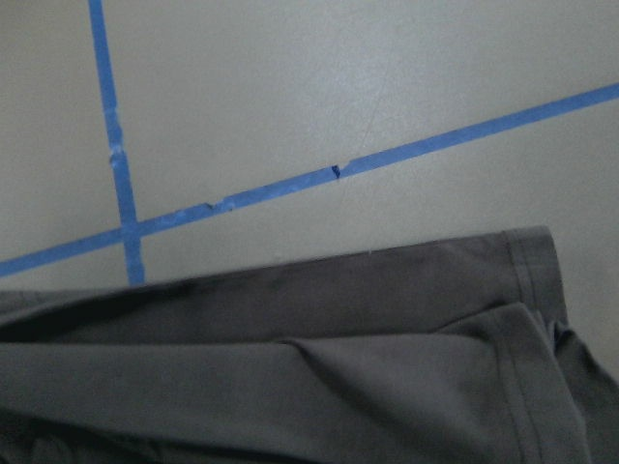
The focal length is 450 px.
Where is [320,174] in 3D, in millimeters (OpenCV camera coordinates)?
(6, -34, 270)

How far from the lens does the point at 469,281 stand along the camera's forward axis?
0.24m

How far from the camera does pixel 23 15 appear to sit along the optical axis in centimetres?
34.1

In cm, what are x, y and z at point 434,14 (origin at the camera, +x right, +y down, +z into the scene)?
(8.7, -15.1, 31.3)

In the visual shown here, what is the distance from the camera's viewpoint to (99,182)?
0.915 ft

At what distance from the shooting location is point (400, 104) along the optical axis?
286 mm

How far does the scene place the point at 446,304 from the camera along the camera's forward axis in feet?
0.77

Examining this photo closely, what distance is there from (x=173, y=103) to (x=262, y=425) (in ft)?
0.69

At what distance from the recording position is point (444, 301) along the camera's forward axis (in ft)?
0.77

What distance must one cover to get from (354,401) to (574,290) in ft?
0.43

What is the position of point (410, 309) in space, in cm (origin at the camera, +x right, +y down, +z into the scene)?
(5.3, 4.2, 23.5)

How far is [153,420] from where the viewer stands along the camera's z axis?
0.698 feet

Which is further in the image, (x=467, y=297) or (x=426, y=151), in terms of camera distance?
(x=426, y=151)

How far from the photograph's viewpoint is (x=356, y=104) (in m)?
0.29

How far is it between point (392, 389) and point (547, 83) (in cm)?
21.9

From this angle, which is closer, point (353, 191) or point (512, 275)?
point (512, 275)

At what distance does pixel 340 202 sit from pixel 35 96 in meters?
0.23

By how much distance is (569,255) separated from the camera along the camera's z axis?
0.24m

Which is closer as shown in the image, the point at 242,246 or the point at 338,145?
the point at 242,246

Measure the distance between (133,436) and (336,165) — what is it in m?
0.18

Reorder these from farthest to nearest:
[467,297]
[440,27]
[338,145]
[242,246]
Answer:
[440,27]
[338,145]
[242,246]
[467,297]

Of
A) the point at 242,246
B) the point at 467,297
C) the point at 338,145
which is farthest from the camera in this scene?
the point at 338,145

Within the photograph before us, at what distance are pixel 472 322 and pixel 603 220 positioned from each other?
0.326 feet
